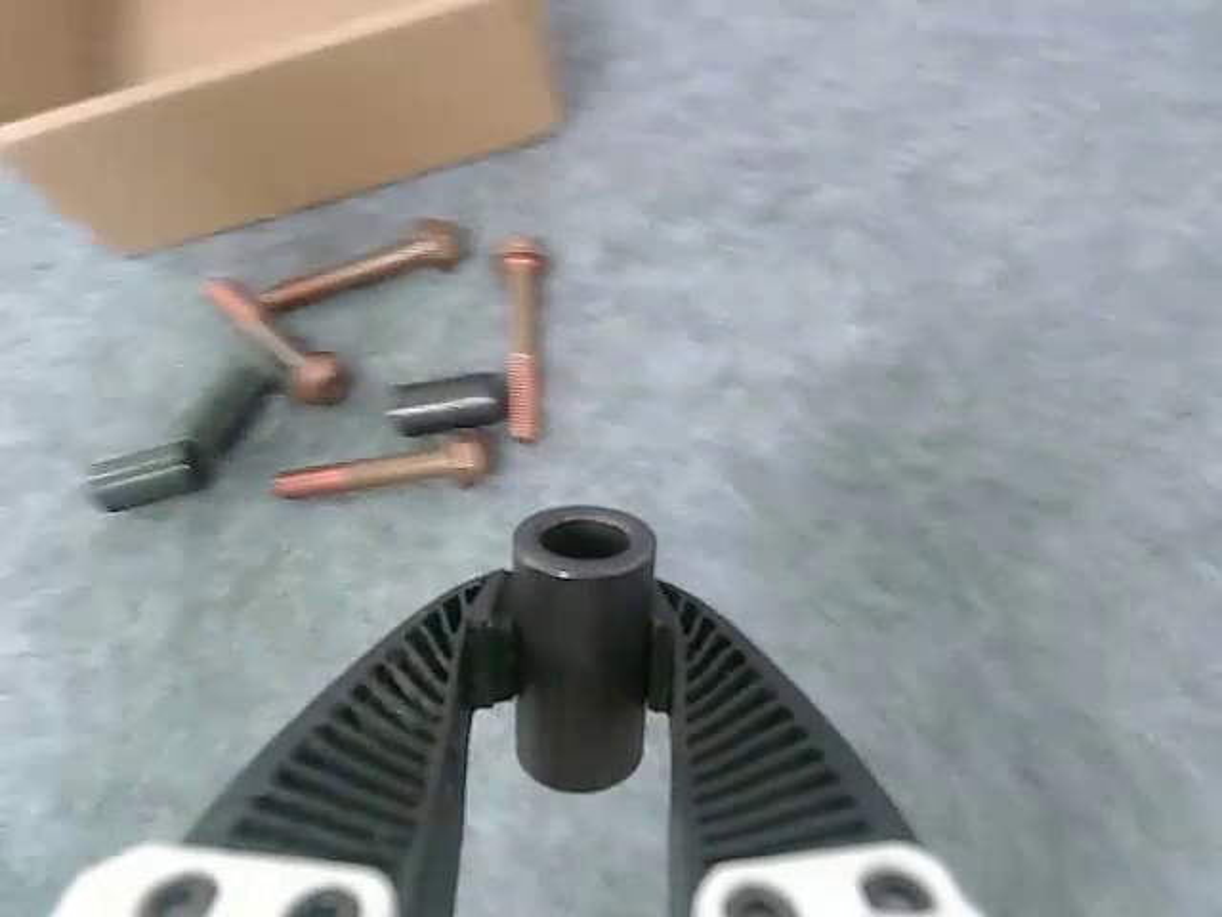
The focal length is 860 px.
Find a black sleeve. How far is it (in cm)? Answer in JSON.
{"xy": [577, 698], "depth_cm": 12.3}
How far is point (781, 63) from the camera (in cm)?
33.5
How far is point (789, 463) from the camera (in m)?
0.280
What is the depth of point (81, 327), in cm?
33.1
